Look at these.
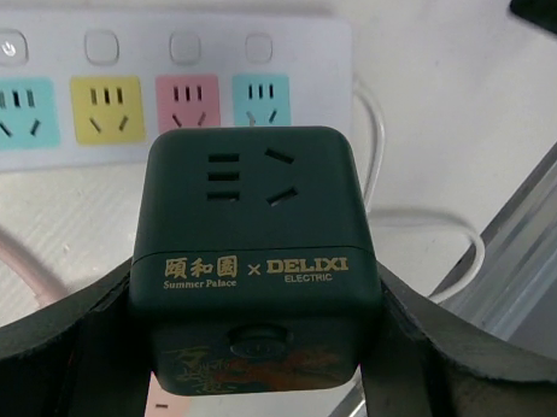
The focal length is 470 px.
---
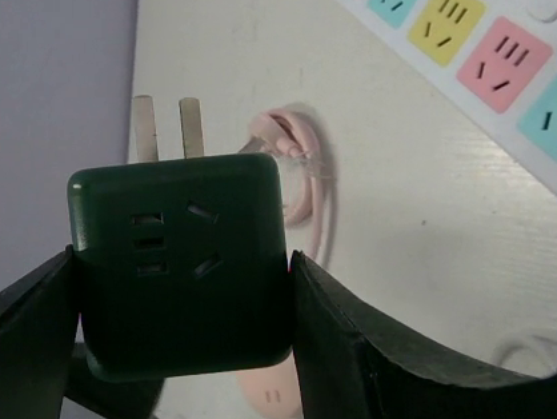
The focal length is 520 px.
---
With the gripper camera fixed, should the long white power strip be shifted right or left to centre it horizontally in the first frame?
right

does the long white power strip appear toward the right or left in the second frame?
right

